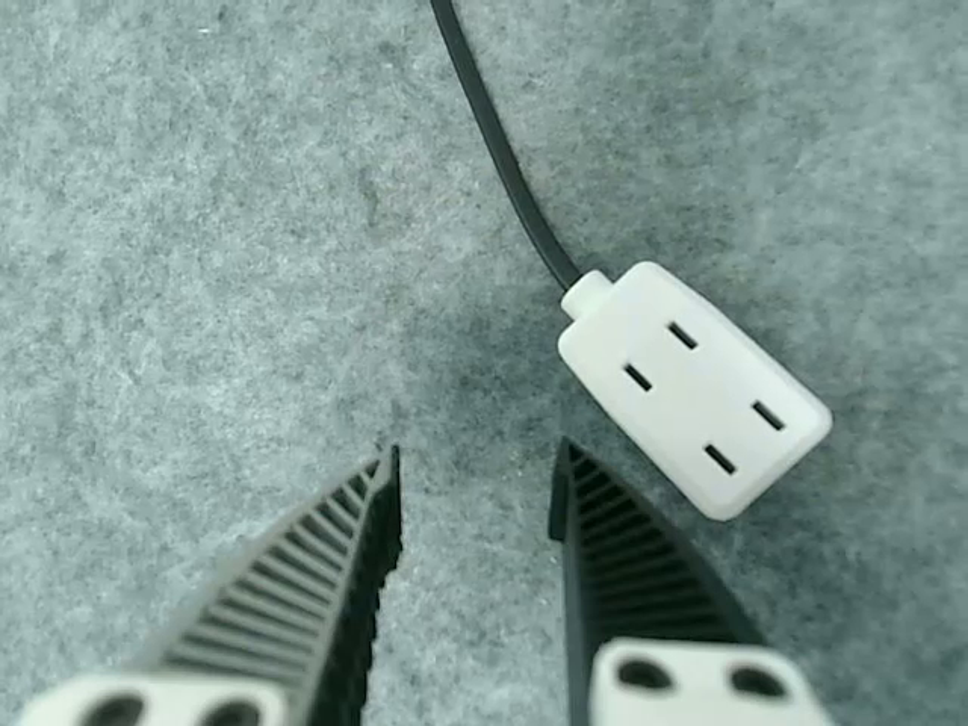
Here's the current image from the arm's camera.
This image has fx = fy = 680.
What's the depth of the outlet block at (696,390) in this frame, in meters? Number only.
0.131
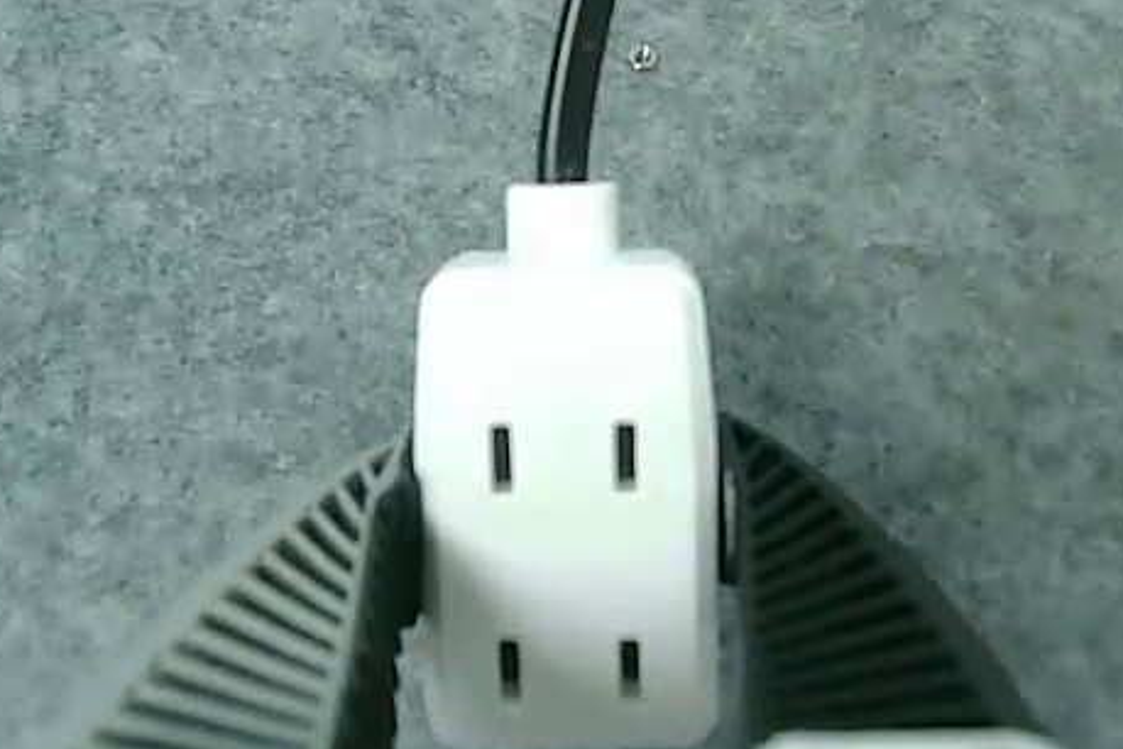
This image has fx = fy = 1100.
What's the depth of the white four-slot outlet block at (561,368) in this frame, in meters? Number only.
0.108
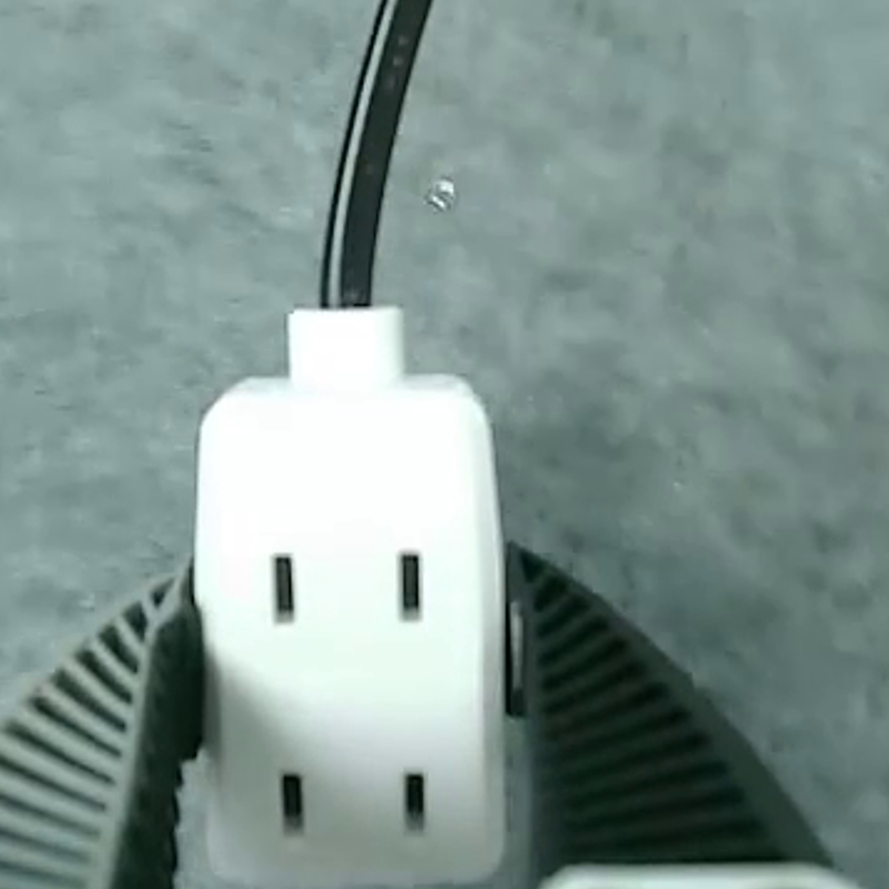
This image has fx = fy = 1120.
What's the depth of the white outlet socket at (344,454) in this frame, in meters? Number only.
0.109
